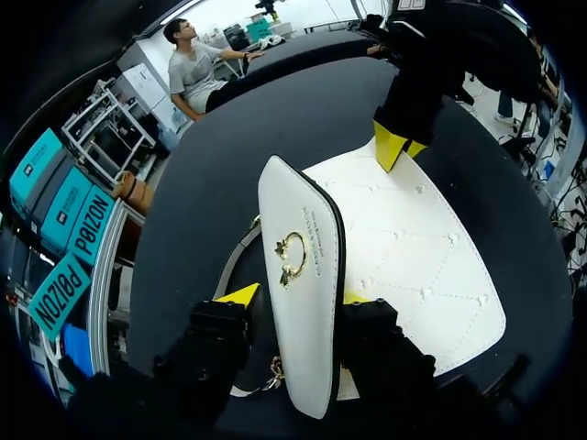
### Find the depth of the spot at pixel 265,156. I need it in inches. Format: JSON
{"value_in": 11.9}

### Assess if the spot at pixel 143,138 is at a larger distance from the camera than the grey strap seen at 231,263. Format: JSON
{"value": true}

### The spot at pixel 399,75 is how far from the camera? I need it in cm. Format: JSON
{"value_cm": 9.9}

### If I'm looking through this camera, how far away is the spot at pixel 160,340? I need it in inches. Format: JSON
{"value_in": 7.5}

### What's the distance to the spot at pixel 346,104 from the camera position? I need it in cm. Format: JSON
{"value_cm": 31.2}

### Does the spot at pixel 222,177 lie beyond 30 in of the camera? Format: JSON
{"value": false}

